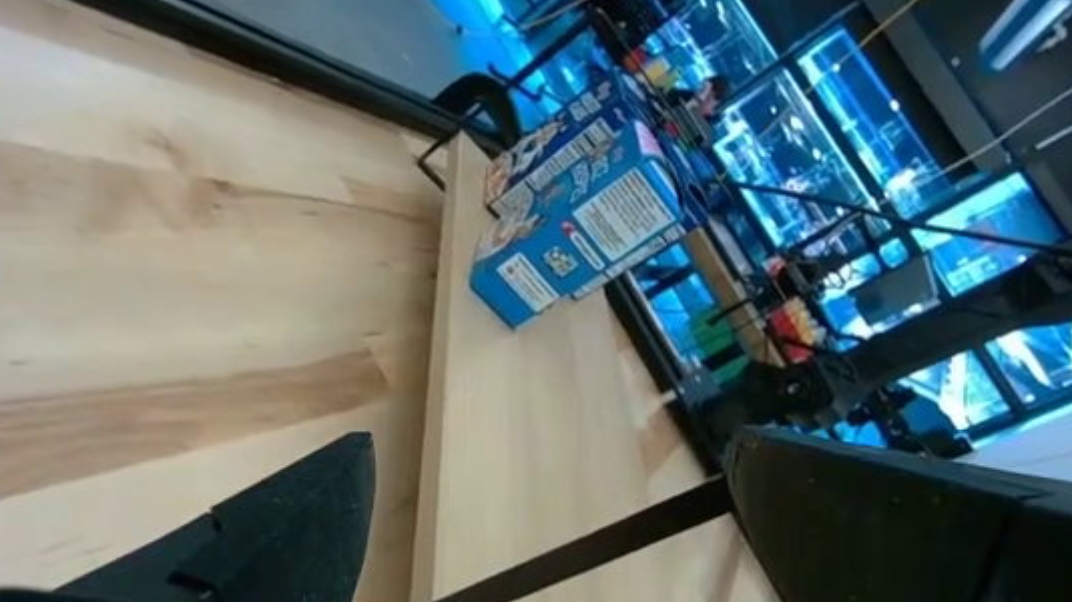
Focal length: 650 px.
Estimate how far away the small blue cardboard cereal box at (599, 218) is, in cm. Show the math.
Real size ~ 12.9 cm
Endpoints: (483, 296), (670, 171)
Apparent size = sqrt((670 - 483)**2 + (296 - 171)**2) = 225 px
Depth = focal length * real size / apparent size = 650 * 12.9 / 225 = 37.3 cm
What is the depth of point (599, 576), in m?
0.33
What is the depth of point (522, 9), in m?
4.10
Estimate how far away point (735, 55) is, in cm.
363.7
